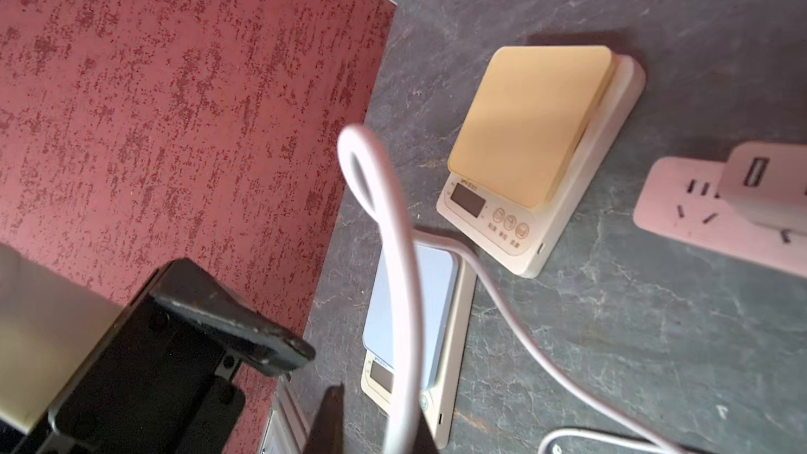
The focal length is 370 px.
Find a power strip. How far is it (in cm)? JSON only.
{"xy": [681, 209], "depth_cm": 21.0}
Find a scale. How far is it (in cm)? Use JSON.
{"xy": [555, 100], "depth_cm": 29.5}
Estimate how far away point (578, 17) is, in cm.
33.4
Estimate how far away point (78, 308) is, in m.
0.154
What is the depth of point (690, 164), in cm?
21.2
